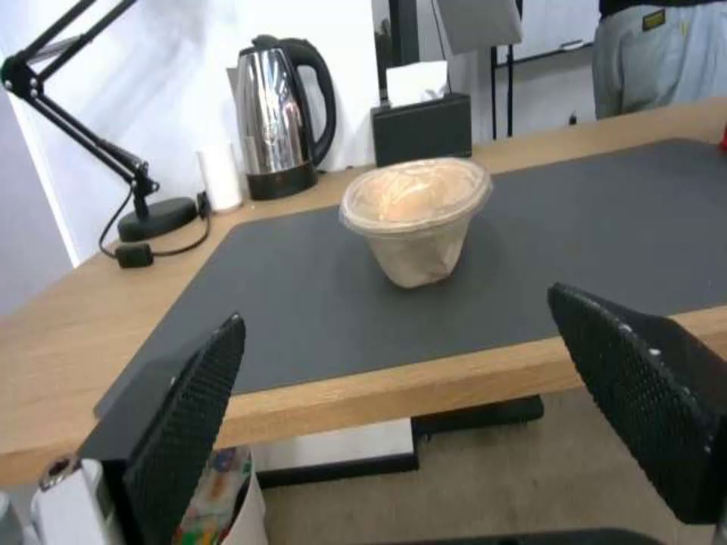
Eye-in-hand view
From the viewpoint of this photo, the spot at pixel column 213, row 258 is 20.9 inches away.
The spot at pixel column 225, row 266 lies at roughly 19.7 inches from the camera.
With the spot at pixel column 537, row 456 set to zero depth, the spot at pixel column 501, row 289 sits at -34.7 inches.
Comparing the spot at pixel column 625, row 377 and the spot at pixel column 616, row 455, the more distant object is the spot at pixel column 616, row 455.
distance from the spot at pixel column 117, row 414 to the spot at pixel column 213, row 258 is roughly 19.1 inches
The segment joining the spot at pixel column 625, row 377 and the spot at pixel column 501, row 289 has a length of 9.9 inches.
